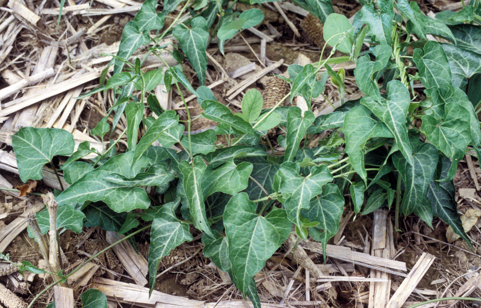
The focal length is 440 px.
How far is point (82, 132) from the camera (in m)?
0.54
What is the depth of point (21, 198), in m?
0.50
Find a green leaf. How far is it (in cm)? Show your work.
Location: (244, 241)
Edges: (254, 203), (255, 306)
Apparent size = sqrt((255 - 254)**2 + (306 - 203)**2) = 103 px
Physical size ~ 9.5 cm
Distance = focal length * physical size / apparent size = 440 * 9.5 / 103 = 40.6 cm
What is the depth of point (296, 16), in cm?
62.8
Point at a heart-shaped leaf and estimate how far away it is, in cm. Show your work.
Location: (39, 149)
Edges: (17, 162), (68, 132)
Apparent size = sqrt((68 - 17)**2 + (162 - 132)**2) = 59 px
Physical size ~ 6.5 cm
Distance = focal length * physical size / apparent size = 440 * 6.5 / 59 = 48.5 cm
